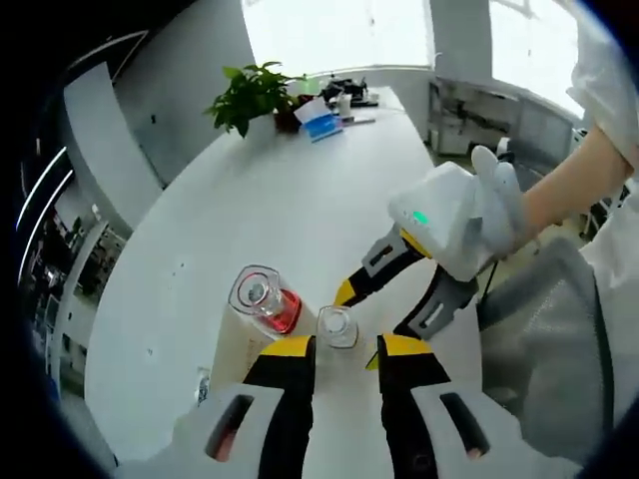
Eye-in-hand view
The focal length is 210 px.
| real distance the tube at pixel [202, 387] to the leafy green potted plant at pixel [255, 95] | 87.1 centimetres |
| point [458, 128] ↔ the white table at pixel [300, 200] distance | 180.3 centimetres |
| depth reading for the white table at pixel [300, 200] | 46.1 centimetres |
